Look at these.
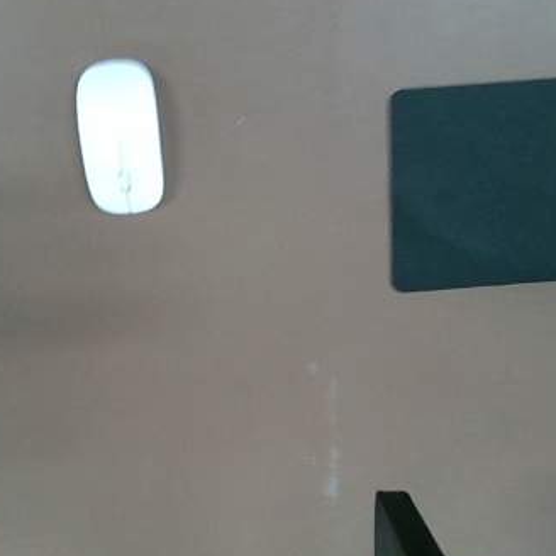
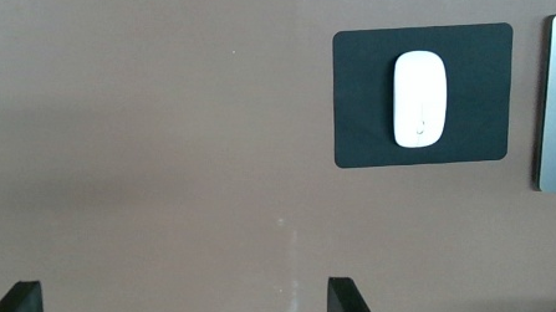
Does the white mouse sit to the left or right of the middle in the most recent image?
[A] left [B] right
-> [B] right
